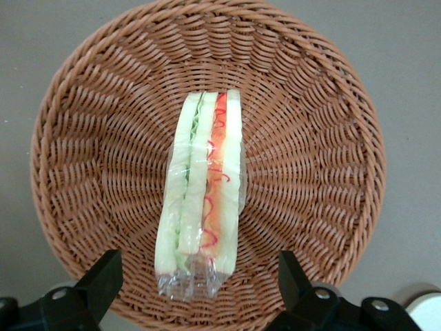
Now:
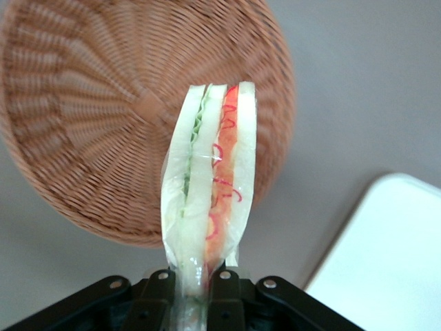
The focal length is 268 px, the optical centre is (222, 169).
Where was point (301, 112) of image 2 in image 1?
hidden
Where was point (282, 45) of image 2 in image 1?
[380, 155]
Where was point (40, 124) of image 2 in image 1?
[75, 168]
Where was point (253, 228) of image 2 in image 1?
hidden
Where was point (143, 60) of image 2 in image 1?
hidden
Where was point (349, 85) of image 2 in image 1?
[414, 193]
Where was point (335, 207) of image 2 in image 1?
hidden
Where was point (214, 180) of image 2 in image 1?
moved
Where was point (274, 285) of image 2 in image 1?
on the gripper
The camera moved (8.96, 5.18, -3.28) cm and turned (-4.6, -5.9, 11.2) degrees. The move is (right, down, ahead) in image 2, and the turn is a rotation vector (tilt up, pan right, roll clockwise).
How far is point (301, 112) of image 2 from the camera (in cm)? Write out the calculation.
In image 1: hidden, so can't triangulate
Estimated depth ≈ 29.8 cm
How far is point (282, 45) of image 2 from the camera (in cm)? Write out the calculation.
In image 1: (380, 155)
Lens distortion: small
Without the rotation = (380, 155) rotated by (4.6, 5.9, -11.2) degrees = (413, 96)
Parallax in x = 413 − 282 = 131 px
Pixels from centre = 413 − 222 = 191 px
Depth = (focal length × move right − pixels from centre × move ahead) / parallax = (268 × 8.96 − 191 × (-3.28)) / 131 = (2401.28 − (-626.48)) / 131 = 3027.76 / 131 = 23.1 cm
